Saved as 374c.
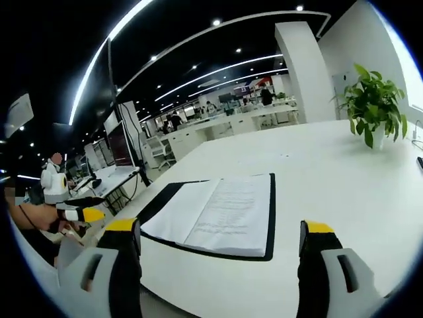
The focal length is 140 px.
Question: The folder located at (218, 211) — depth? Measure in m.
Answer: Roughly 0.36 m from the viewpoint.

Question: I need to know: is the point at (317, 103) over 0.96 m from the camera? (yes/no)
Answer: Yes

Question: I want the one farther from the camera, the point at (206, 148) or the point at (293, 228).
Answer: The point at (206, 148), it's more distant.

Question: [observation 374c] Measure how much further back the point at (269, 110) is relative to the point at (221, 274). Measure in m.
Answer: The gap is 2.24 m.

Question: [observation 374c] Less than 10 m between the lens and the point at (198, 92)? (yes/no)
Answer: Yes

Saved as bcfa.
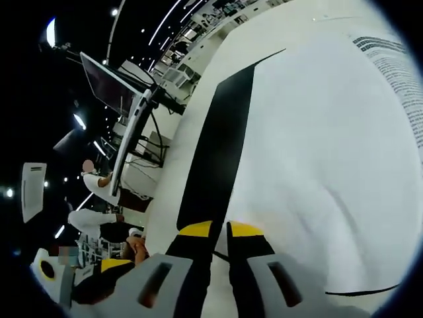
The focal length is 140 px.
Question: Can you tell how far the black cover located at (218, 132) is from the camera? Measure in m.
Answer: The depth is 0.22 m.

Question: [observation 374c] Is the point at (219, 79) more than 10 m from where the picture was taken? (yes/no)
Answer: No

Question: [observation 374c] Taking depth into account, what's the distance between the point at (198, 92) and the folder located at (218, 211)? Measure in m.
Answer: It comes to 6.36 m.

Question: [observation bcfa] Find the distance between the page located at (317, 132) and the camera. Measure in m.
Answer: Looks like 0.09 m.

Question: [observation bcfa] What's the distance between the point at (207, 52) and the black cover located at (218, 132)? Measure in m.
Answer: Approximately 2.40 m.

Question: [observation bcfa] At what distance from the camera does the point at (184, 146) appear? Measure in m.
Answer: I'd estimate 0.30 m.

